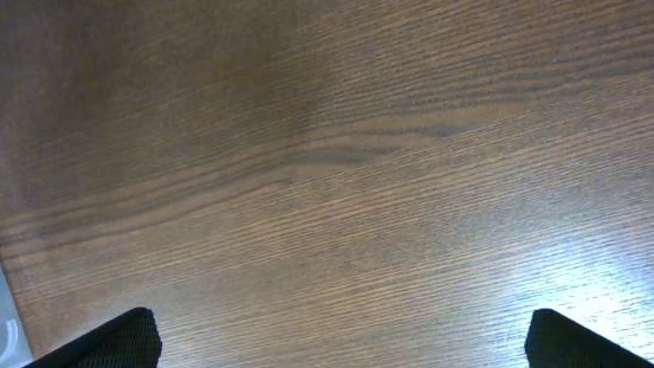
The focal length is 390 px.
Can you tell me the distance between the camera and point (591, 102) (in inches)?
7.87

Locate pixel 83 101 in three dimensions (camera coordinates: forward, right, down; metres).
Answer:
(0.248, -0.154, -0.052)

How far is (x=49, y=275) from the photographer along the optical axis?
263 millimetres

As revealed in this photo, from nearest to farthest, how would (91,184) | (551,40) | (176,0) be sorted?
1. (551,40)
2. (176,0)
3. (91,184)

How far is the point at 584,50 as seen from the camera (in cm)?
19.8

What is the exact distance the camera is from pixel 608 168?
20.1 cm

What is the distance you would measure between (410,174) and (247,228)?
10.4 cm

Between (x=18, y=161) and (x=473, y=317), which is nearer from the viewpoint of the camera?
(x=473, y=317)

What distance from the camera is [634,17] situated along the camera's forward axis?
19.3cm

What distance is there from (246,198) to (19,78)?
0.553 feet

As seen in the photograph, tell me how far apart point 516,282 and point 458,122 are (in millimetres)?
97

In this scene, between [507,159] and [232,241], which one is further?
[232,241]

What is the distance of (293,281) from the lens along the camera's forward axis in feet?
0.773

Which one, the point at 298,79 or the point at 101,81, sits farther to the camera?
the point at 101,81

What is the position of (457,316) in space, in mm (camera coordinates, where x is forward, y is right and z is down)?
(222, 77, 78)

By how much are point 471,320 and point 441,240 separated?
50 millimetres

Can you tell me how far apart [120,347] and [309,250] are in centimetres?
15.5

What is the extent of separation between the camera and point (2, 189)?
26.3cm

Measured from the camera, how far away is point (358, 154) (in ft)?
0.730

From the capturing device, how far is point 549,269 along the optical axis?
21.1 cm

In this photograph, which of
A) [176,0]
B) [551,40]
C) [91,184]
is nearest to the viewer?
[551,40]

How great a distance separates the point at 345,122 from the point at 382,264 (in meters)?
0.086

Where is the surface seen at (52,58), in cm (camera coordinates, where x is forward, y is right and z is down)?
(24.8, -17.4, -7.9)
